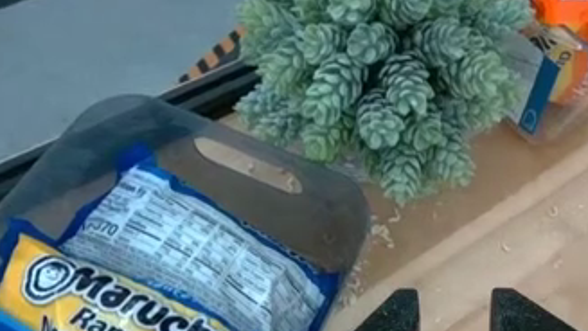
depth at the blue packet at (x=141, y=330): 24 cm
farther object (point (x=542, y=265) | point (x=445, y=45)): Point (x=542, y=265)
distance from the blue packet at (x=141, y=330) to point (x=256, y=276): 7 cm
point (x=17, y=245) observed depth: 26 cm
